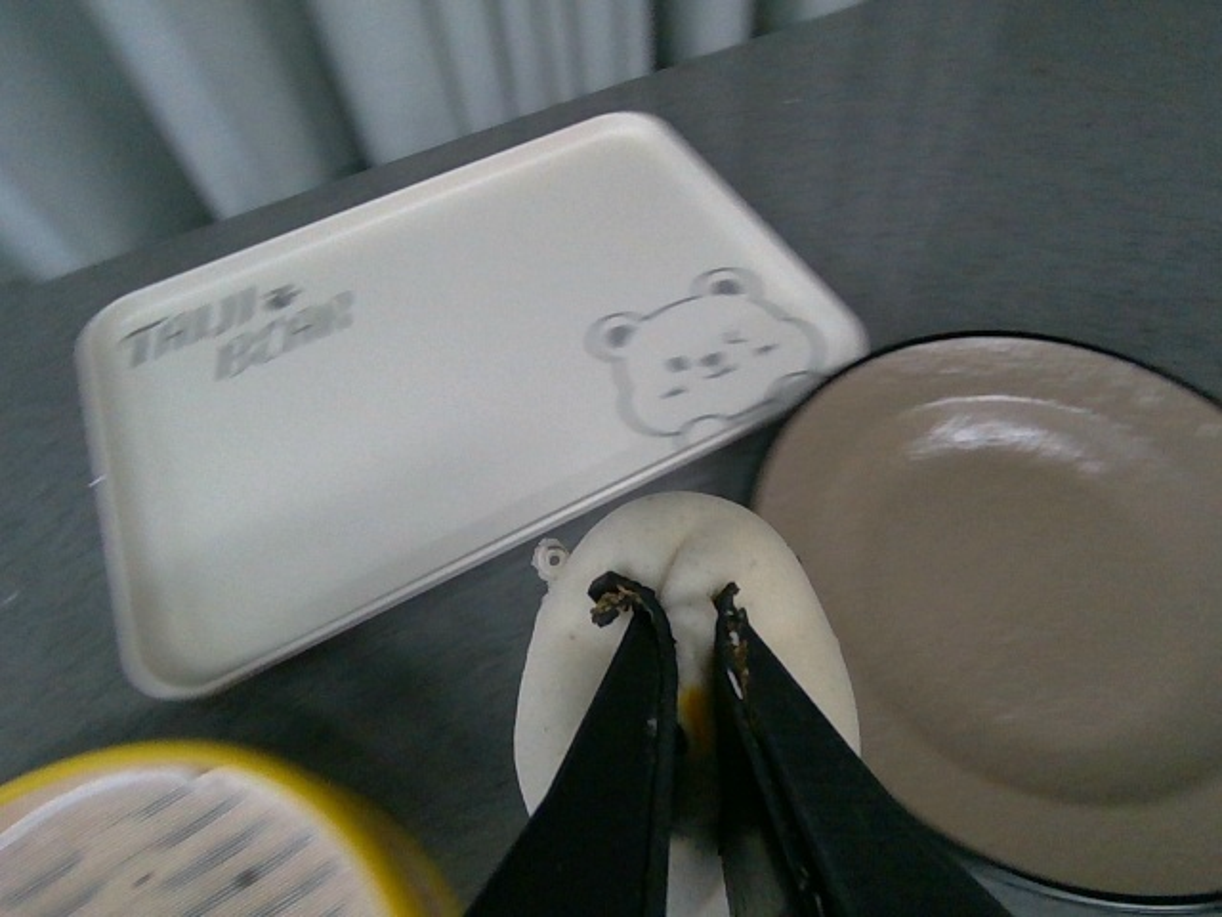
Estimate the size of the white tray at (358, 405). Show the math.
Physical span ≈ 37.3 cm
Edge pixels: (103, 526), (752, 213)
Span in the image = √((752 - 103)² + (526 - 213)²) = 721 px
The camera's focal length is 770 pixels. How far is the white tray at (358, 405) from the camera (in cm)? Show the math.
Depth = focal length × physical span / span in the image = 770 × 37.3 / 721 = 39.8 cm
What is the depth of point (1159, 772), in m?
0.250
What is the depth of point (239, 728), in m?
0.297
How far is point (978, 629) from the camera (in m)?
0.292
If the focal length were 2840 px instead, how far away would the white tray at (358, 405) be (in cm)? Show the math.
Depth = focal length × physical span / span in the image = 2840 × 37.3 / 721 = 146.9 cm
